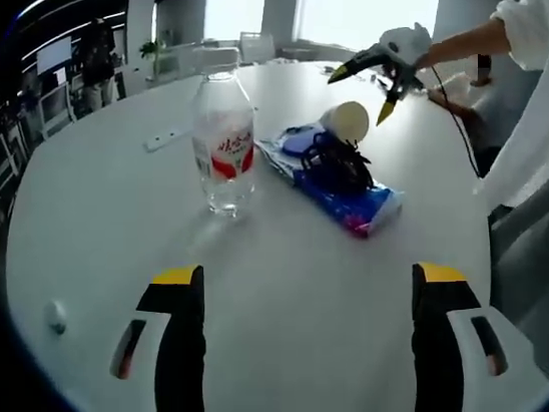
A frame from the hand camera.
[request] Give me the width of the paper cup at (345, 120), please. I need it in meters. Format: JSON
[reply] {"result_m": 0.073}
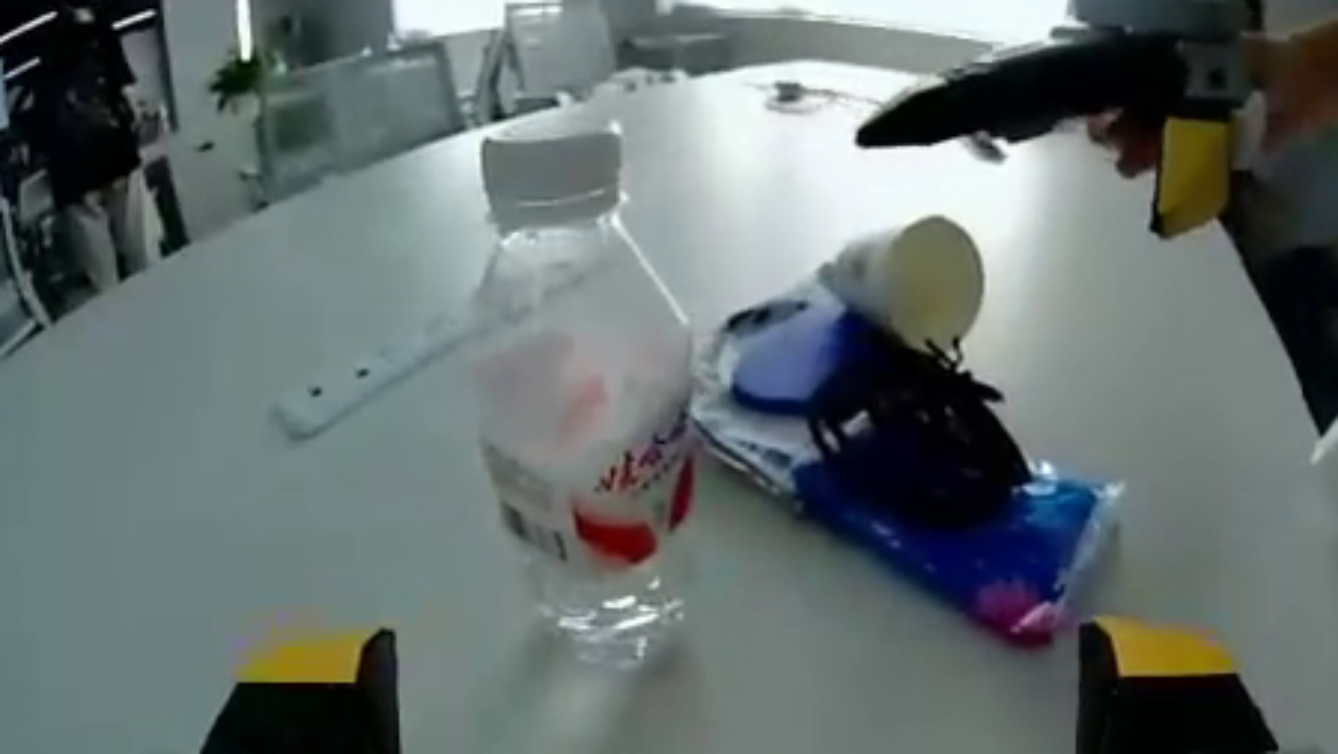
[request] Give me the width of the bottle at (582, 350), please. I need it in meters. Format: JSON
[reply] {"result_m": 0.053}
